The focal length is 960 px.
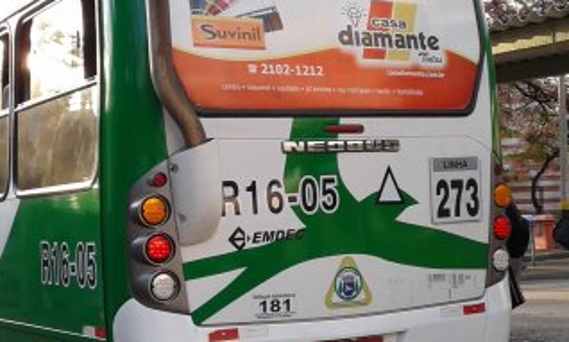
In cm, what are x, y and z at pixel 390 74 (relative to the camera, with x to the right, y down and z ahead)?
(60, -55, 567)

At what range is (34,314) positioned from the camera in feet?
18.9

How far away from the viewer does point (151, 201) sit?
4844 millimetres

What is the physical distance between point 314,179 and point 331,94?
0.51m

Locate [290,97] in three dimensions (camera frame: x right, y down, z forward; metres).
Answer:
(0.03, -0.40, 5.30)

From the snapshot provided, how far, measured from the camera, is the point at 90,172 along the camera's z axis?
515 centimetres

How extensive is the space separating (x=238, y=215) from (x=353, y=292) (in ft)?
2.68

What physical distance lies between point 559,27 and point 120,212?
453 cm

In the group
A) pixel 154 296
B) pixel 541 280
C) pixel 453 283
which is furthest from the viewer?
pixel 541 280

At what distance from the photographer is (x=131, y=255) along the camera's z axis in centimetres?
483

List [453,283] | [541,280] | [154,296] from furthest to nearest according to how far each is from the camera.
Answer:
[541,280]
[453,283]
[154,296]

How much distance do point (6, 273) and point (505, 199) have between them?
320 cm

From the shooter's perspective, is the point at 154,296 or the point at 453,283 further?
the point at 453,283

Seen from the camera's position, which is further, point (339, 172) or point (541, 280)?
point (541, 280)

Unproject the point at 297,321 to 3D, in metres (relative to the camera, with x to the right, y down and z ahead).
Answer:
(0.07, 0.80, 5.14)

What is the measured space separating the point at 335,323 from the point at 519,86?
1884 centimetres

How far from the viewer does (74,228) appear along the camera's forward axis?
5.29 meters

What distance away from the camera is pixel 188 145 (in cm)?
489

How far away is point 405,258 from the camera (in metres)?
5.54

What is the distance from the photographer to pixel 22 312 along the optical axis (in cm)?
593

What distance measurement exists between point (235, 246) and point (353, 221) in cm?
75

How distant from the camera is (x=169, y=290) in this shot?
480 centimetres

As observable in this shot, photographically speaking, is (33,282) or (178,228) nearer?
(178,228)
